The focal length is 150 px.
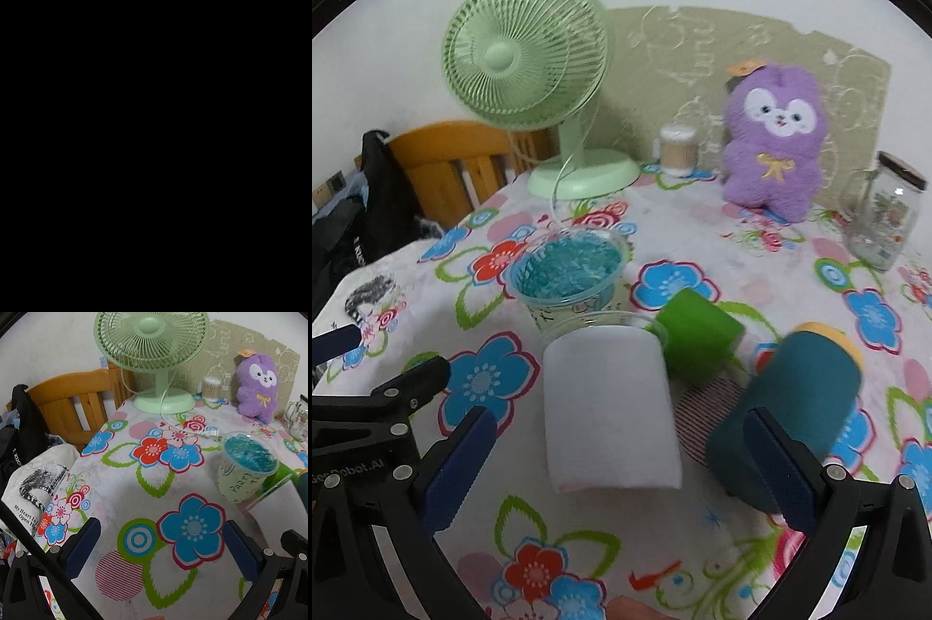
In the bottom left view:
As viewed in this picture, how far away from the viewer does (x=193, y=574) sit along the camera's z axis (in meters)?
0.120

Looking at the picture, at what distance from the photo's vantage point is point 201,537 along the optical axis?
14.9 centimetres

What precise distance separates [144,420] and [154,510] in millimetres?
215

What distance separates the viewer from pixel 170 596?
105 millimetres

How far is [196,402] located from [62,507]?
16.37 inches

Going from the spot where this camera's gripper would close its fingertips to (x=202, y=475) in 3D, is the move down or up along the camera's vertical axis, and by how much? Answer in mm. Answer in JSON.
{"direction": "up", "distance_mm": 31}

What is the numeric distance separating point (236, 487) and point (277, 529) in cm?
7.1

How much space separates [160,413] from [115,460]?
0.173 meters

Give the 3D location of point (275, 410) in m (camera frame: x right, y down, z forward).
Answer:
(0.349, -0.174, 0.294)

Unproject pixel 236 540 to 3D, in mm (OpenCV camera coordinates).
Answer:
(55, 49, 76)

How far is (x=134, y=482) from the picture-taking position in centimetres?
20.8

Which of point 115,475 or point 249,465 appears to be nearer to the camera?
point 249,465

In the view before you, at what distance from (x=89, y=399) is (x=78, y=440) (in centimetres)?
27.3

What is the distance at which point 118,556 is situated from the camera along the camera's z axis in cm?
13.9

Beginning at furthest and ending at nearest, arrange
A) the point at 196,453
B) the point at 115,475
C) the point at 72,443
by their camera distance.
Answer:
the point at 72,443 → the point at 196,453 → the point at 115,475

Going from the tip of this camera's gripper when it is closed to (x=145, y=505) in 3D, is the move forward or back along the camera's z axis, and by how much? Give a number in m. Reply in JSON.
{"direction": "forward", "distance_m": 0.056}

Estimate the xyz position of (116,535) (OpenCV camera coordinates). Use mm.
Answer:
(-45, 82, 157)

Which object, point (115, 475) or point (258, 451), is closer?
point (258, 451)

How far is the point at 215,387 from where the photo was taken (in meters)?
0.356

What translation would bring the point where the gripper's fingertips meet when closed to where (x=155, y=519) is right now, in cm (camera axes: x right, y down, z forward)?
(-0.5, 2.0, 4.2)

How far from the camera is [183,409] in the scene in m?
0.345

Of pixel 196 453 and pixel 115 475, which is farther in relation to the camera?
pixel 196 453

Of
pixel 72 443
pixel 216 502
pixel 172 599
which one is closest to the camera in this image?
pixel 172 599

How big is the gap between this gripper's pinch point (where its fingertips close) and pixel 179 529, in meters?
0.049

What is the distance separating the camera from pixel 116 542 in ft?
0.494

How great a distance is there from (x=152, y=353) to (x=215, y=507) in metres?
0.278

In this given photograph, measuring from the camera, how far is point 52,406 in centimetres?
54.0
